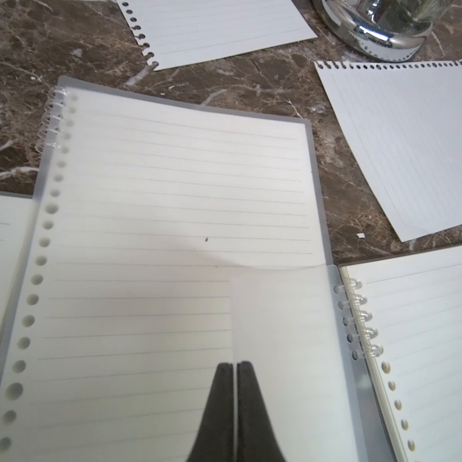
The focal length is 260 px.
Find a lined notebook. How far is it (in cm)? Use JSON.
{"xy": [187, 32], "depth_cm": 23.0}
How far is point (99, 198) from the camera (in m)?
0.159
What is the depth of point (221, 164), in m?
0.187
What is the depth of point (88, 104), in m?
0.172
